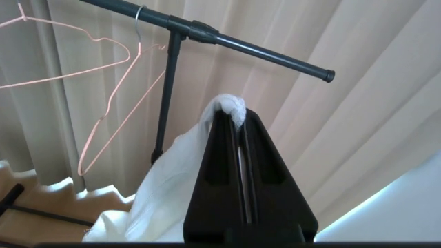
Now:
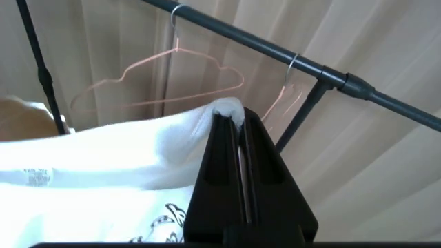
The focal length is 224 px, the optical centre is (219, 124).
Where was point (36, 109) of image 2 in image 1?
out of view
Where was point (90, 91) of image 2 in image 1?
out of view
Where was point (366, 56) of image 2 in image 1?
[238, 16]
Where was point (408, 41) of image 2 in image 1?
out of view
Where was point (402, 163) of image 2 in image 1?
[298, 115]
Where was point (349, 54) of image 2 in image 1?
[223, 15]
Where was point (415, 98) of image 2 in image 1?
[289, 51]
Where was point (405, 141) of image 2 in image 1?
[295, 94]
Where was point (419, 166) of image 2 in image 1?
[312, 115]
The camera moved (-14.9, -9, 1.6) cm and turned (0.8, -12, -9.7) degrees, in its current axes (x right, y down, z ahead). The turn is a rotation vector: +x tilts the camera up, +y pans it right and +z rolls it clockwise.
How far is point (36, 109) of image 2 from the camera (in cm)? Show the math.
In image 1: out of view, so can't triangulate
Estimated depth ≈ 160.3 cm
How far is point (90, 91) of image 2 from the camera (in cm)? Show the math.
In image 1: out of view, so can't triangulate
Estimated depth ≈ 105.0 cm
